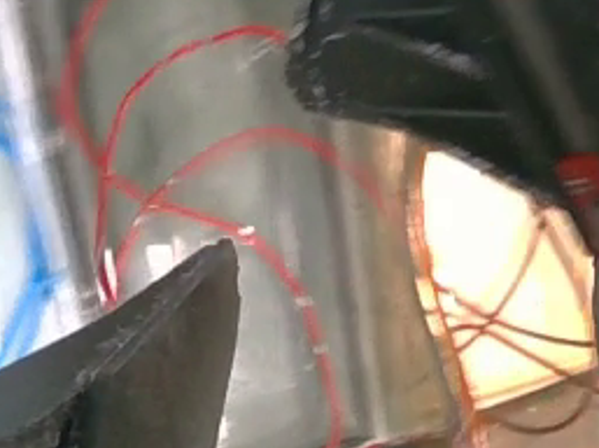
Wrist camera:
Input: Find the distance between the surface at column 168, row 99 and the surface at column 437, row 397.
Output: 12 cm
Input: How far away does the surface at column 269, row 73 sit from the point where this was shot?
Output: 25 cm
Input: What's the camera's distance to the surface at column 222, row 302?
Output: 14 cm
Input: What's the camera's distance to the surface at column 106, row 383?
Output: 10 cm
